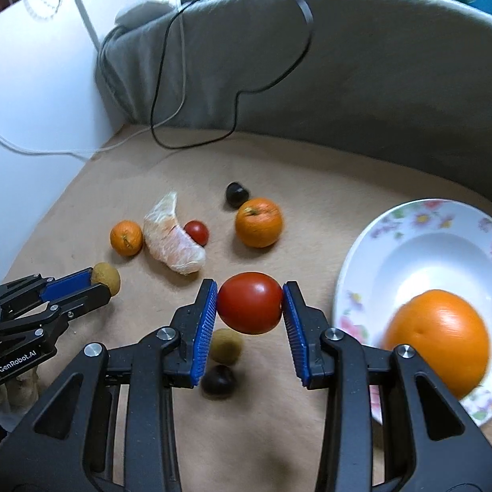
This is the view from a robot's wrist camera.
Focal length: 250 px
Query: If the arm slides the round red tomato @ (250, 298) to the left in the image, does that move it toward or away from the peeled pomelo segment?
Result: toward
Query: Should I tell a person facing the camera to turn to their left from the peeled pomelo segment to find the large orange @ (259, 217)?
Result: yes
Query: Turning the image 90 degrees clockwise, in which half would the flowered plate @ (420, 246) land, top or bottom?
Result: bottom
Query: If the gripper always grabs whichever remaining object is closest to the camera, would it grab the large orange @ (259, 217) later than the round red tomato @ (250, 298)?
Result: yes
